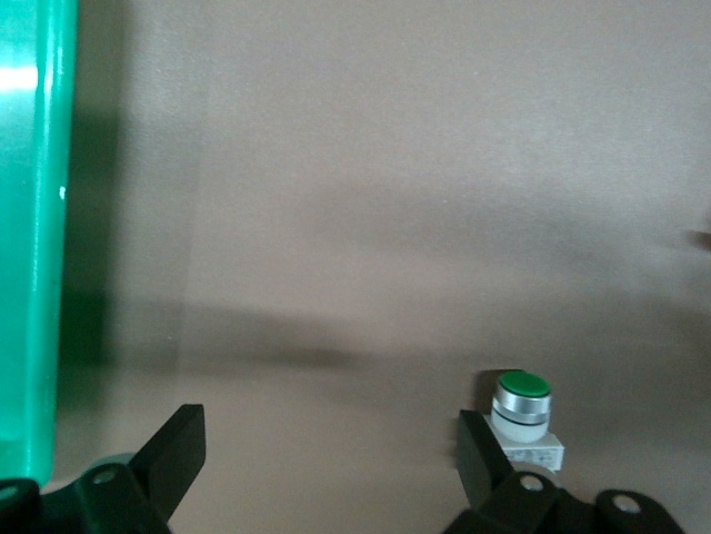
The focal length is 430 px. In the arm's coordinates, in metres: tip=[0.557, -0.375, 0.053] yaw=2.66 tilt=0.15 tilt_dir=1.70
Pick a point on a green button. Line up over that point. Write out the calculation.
Green button: at (524, 384)
Spot straight below the gripper: (328, 367)
Error right in the image ≈ 0.099 m
Error up in the image ≈ -0.008 m
Image right, in the arm's axes = (cos(yaw), sin(yaw)) = (cos(2.66), sin(2.66)) = (-0.886, 0.463)
Image up, in the arm's axes = (-sin(yaw), cos(yaw)) = (-0.463, -0.886)
Move = error right × image right + error up × image up = 0.099 × (-0.886, 0.463) + (-0.008) × (-0.463, -0.886) = (-0.084, 0.053) m
Target = tip + move = (0.557, -0.375) + (-0.084, 0.053) = (0.473, -0.322) m
Distance to move = √((-0.084)² + 0.053²) = 0.099 m
Lined up to begin with (within 0.02 m)? 0.099 ≥ 0.02, so no
